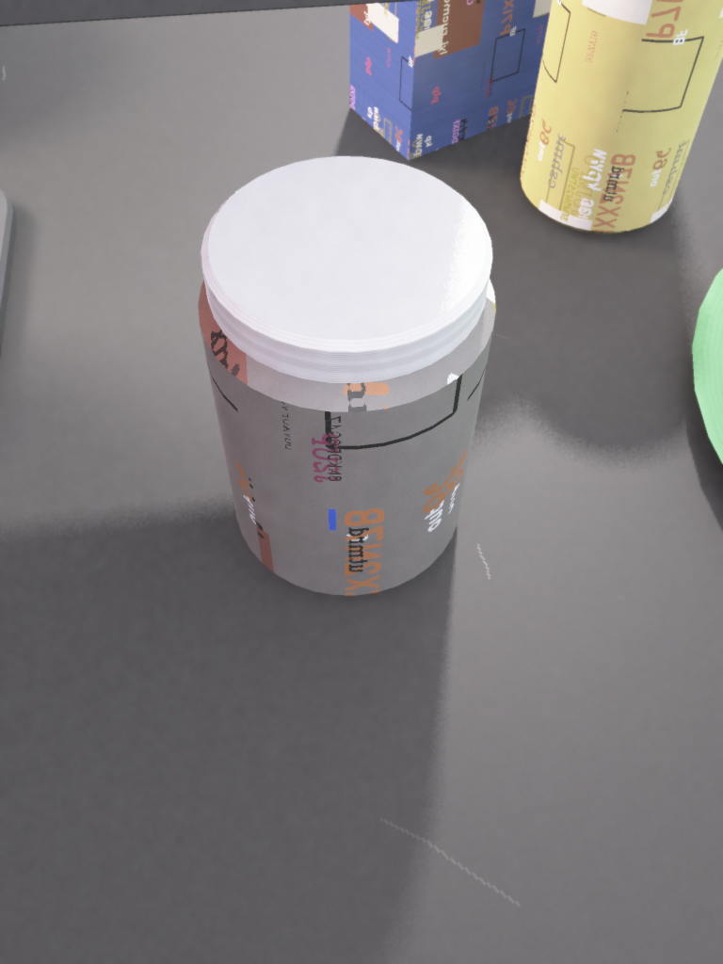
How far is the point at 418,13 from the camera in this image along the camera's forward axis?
0.387 meters

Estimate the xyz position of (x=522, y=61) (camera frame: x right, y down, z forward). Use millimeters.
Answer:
(80, -209, 441)

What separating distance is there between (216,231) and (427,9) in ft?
0.737

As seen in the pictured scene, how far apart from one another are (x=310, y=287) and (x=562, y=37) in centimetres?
21.4

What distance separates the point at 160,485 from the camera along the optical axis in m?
0.331

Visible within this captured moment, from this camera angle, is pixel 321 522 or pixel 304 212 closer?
pixel 304 212

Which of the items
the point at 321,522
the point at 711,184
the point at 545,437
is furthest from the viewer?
the point at 711,184

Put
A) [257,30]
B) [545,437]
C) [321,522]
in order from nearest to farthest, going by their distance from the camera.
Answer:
1. [321,522]
2. [545,437]
3. [257,30]

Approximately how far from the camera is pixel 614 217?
402 mm

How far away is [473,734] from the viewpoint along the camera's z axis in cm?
27.7

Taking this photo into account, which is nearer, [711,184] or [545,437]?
[545,437]

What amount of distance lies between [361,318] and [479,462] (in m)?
0.139

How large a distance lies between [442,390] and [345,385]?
0.026 meters

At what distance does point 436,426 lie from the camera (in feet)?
0.778

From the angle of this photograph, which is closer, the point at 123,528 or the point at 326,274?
the point at 326,274

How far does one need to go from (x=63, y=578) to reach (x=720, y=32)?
1.051 ft

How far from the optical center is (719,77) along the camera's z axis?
1.625 ft

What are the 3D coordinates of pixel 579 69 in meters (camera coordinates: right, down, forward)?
(0.088, -0.166, 0.357)

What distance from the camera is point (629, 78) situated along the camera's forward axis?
349mm

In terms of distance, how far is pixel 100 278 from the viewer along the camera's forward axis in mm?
396

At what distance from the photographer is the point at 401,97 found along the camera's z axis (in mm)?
427

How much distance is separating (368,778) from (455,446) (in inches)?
4.10

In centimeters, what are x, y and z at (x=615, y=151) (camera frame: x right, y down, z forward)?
(10.7, -14.0, 37.5)
